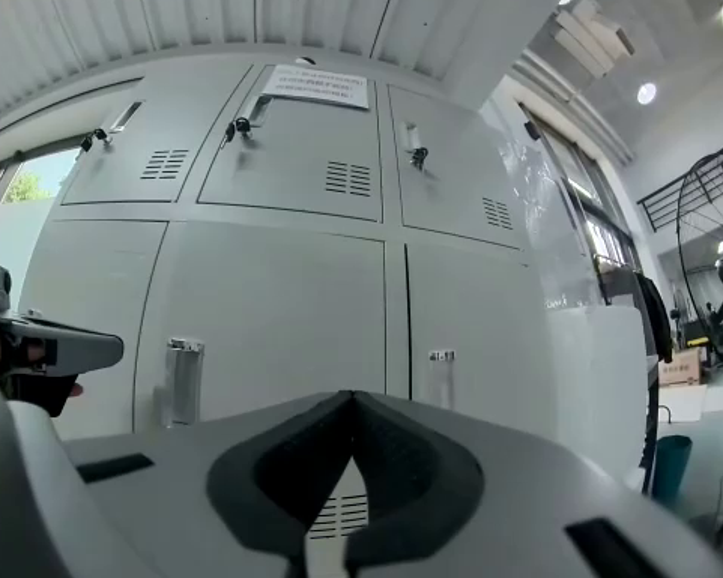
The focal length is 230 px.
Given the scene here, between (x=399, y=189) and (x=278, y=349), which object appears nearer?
(x=278, y=349)

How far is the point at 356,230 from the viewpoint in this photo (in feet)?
0.97

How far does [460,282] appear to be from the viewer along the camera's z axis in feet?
1.04

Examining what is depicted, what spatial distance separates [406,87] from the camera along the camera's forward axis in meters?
0.44

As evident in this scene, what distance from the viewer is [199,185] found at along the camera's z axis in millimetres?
258

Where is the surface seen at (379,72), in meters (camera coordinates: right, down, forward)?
(0.049, -0.555, 0.445)

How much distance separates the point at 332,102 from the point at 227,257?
35.9 centimetres

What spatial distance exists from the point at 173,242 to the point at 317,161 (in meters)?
0.23

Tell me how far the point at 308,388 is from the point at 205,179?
1.018 ft

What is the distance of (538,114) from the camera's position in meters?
2.58

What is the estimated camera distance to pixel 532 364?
1.027ft

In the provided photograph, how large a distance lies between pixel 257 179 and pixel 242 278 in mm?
148

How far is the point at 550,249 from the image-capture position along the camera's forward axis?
54.4 centimetres

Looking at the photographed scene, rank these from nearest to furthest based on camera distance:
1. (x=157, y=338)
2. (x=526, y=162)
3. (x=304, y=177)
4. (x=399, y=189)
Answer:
1. (x=157, y=338)
2. (x=304, y=177)
3. (x=399, y=189)
4. (x=526, y=162)

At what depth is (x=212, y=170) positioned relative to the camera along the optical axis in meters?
0.27

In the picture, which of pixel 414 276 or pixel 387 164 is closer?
pixel 414 276

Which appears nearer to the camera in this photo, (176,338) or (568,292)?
(176,338)

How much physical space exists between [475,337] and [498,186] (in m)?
0.33

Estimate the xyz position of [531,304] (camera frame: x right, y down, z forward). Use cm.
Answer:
(29.8, 2.8, 34.6)

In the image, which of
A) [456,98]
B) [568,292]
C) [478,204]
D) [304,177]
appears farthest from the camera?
[456,98]

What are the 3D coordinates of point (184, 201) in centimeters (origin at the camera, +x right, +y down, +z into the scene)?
(-23.9, -11.6, 24.7)

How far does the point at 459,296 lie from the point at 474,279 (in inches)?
1.70

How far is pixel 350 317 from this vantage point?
263 millimetres
